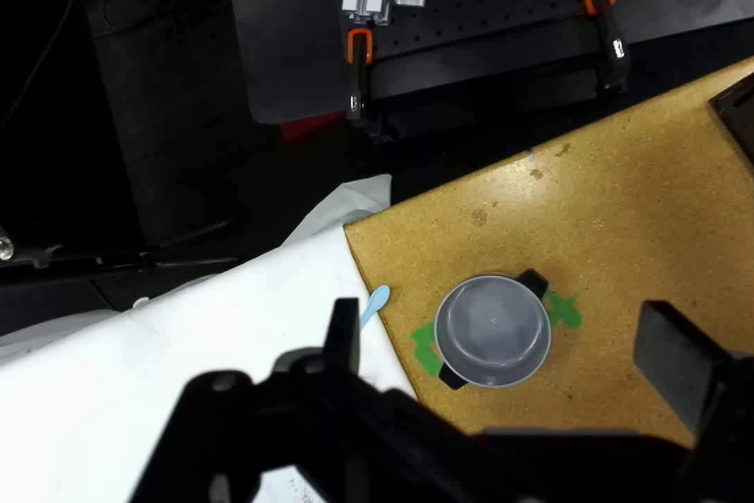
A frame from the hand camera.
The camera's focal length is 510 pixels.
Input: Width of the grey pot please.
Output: 13.1 cm
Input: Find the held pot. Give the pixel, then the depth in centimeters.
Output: I'd need a view that shows the held pot, and this one doesn't.
